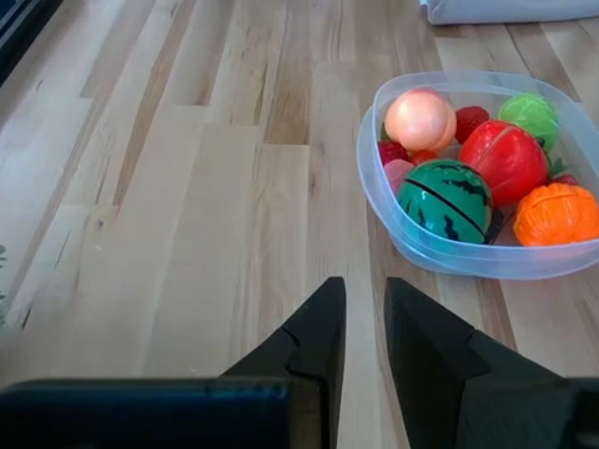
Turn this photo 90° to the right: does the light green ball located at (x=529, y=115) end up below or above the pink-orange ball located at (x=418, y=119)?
below
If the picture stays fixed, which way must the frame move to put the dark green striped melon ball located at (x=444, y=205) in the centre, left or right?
right
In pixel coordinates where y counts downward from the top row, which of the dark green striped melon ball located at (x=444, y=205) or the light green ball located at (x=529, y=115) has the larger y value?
the dark green striped melon ball
